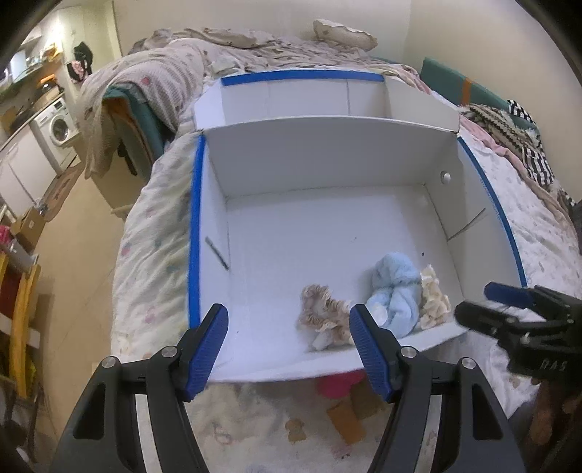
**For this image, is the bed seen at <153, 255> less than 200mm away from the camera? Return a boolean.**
False

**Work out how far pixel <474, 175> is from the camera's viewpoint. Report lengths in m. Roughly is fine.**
0.21m

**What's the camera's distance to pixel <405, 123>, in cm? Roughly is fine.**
21cm

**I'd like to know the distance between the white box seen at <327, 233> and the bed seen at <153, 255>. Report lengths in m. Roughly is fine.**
0.25m

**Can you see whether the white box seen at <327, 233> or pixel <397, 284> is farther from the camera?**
The white box seen at <327, 233>

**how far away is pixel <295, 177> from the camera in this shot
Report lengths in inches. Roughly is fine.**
12in

